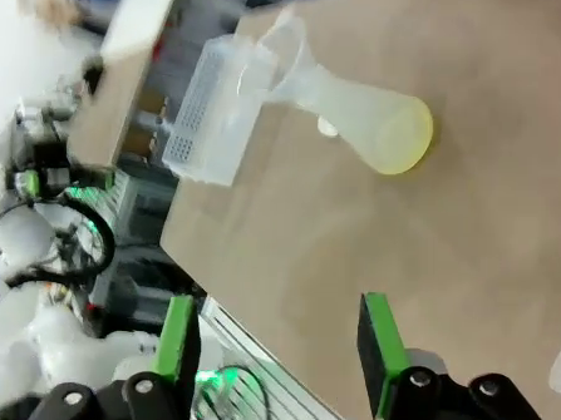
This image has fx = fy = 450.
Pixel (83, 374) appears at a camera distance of 72cm.
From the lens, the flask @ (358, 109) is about 47cm away.
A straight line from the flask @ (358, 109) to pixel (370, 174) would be 13cm long.
